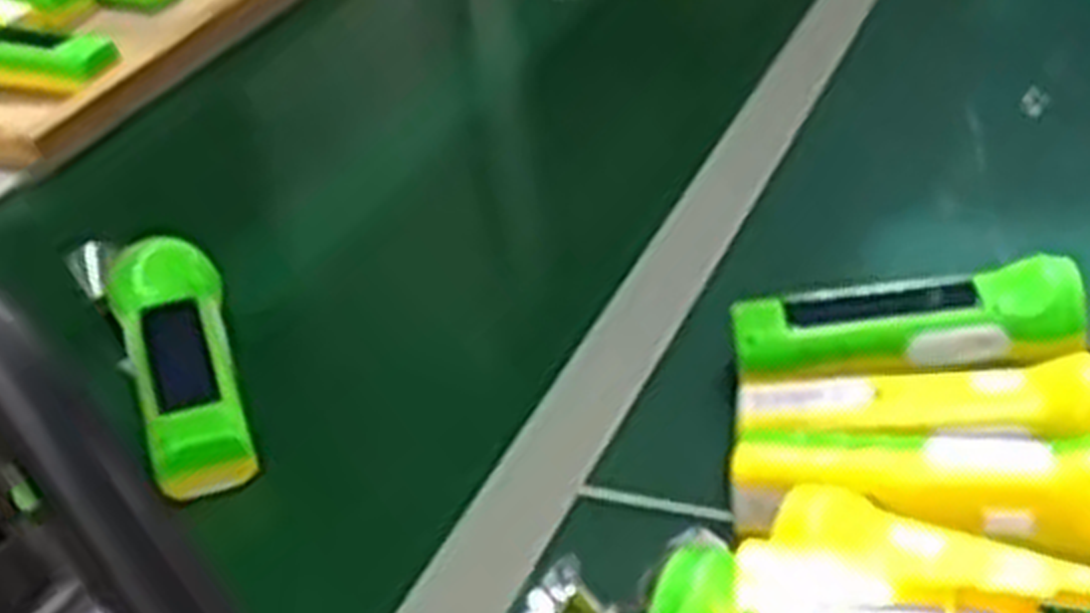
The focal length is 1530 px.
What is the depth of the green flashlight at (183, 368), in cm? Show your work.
Opposite edges: (150, 237), (219, 494)
Real size ≈ 12.8 cm
Size in the image = √((219 − 150)² + (494 − 237)²) = 266 px
Depth = focal length × real size / size in the image = 1530 × 12.8 / 266 = 73.6 cm
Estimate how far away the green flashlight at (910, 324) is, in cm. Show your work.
Opposite edges: (734, 355), (1087, 299)
Real size ≈ 16.9 cm
Size in the image = √((1087 − 734)² + (355 − 299)²) = 357 px
Depth = focal length × real size / size in the image = 1530 × 16.9 / 357 = 72.4 cm
